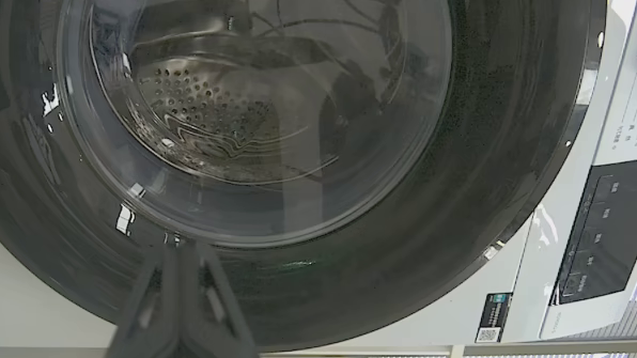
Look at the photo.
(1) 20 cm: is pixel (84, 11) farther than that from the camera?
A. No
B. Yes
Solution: B.
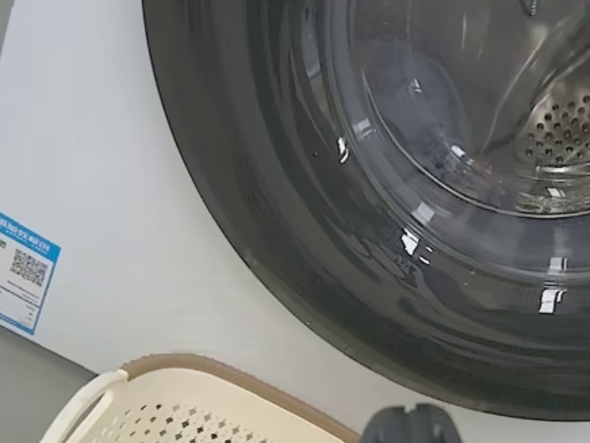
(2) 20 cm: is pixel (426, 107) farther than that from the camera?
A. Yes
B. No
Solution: A.
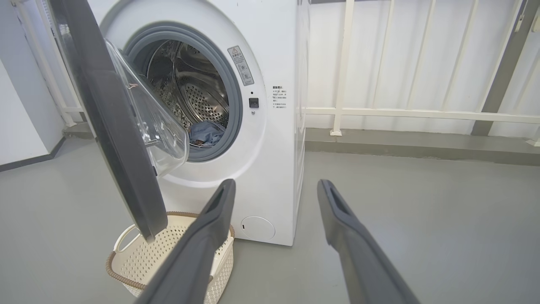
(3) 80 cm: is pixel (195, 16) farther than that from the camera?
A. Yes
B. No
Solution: B.
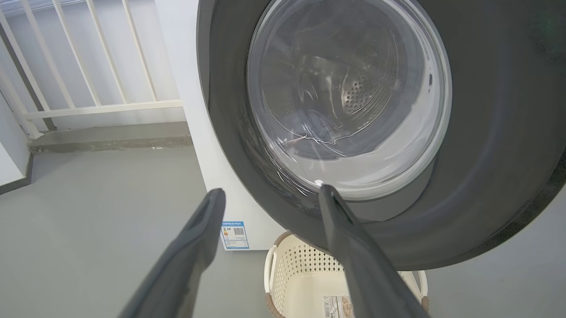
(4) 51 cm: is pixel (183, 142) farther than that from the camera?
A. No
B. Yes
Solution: B.
